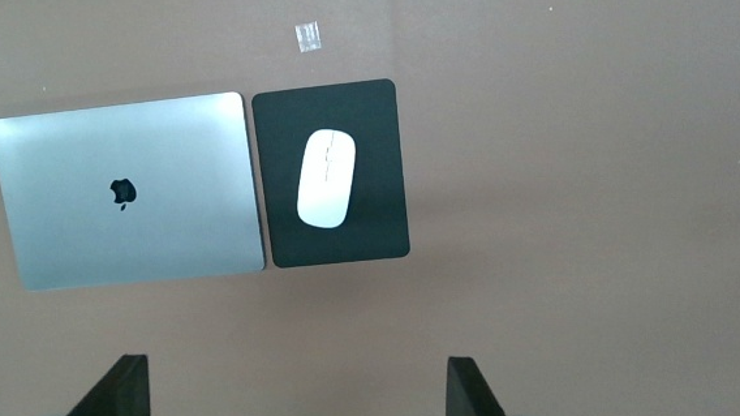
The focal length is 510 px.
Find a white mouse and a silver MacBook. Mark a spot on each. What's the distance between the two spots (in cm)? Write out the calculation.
White mouse: pixel (325, 184), depth ≈ 58.1 cm
Silver MacBook: pixel (134, 192), depth ≈ 59.1 cm
Gap across the image ≈ 22.4 cm
Depth gap = 59.1 - 58.1 = 1.0 cm
Distance = √(gap across the image² + depth gap²) = √(22.4² + 1.0²) = 22.4 cm
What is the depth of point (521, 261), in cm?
59.1
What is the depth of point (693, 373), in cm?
60.3
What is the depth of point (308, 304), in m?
0.612
